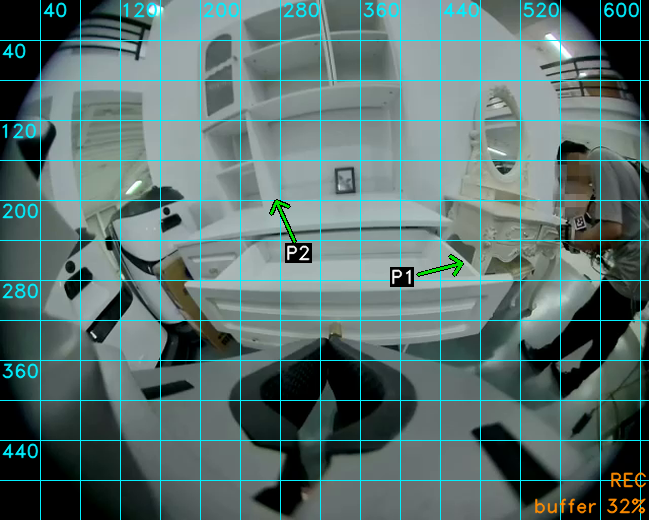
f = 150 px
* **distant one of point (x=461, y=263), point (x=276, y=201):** point (x=276, y=201)
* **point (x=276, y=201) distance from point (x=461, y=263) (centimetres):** 96.1
